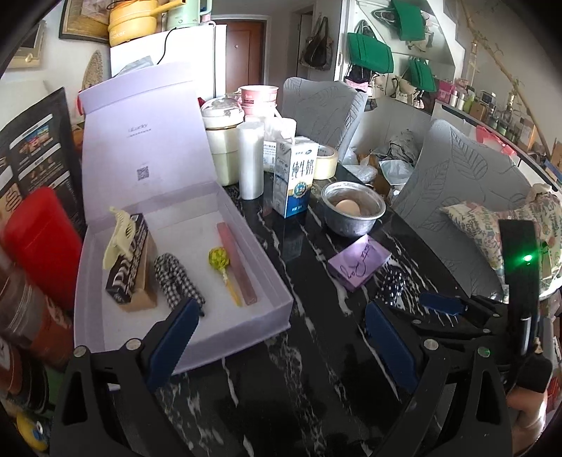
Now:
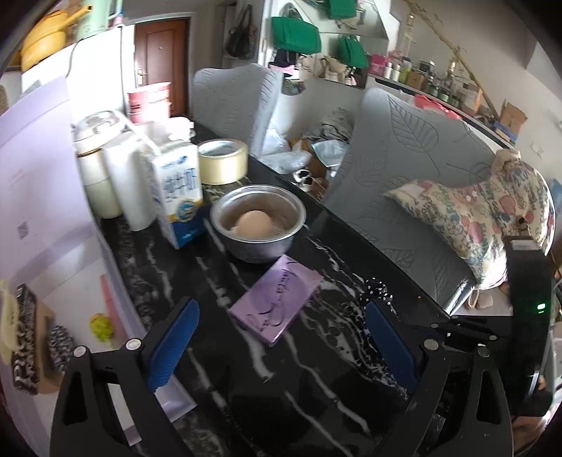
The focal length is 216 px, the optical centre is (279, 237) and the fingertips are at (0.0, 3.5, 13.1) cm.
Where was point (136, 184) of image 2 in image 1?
[256, 162]
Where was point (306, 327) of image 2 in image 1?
[376, 285]
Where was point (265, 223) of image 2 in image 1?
[356, 209]
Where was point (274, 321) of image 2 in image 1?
[359, 273]
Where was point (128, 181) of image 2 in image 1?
[252, 158]
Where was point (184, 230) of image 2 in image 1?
[294, 203]
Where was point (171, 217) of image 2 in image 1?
[289, 191]
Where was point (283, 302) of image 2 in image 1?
[365, 263]
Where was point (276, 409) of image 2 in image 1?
[350, 338]
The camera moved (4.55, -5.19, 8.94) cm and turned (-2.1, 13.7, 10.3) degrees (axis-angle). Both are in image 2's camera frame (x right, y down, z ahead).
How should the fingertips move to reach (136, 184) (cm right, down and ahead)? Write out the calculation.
In image 1: (256, 162)
Lens distortion: too large to triangulate
Depth ~ 22.4 cm
Right of the camera ~ -18.3 cm
Down from the camera ~ -6.7 cm
Offset = (right, down, depth) - fingertips = (-18.3, -6.7, 22.4) - (0.0, 3.5, 13.1) = (-18.3, -10.2, 9.3) cm
Between the fingers? no
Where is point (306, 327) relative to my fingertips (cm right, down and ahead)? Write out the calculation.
In image 1: (376, 285)
Lens distortion: small
Without the rotation = (376, 285) rotated by (2.1, -13.7, -10.3) degrees = (324, 261)
Disparity in y = 261 - 327 = -66 px
Pixels from centre = 261 - 237 = 24 px
Depth = (focal length * move down - pixels from centre * move ahead) / disparity = (216 * (-5.19) - 24 * 8.94) / (-66) = (-1121.04 - 214.56) / (-66) = -1335.6 / (-66) = 20.2 cm
Right of the camera ~ 2.6 cm
Down from the camera ~ 9.0 cm
Offset = (right, down, depth) - fingertips = (2.6, 9.0, 20.2) - (0.0, 3.5, 13.1) = (2.6, 5.5, 7.1) cm
Between the fingers? no
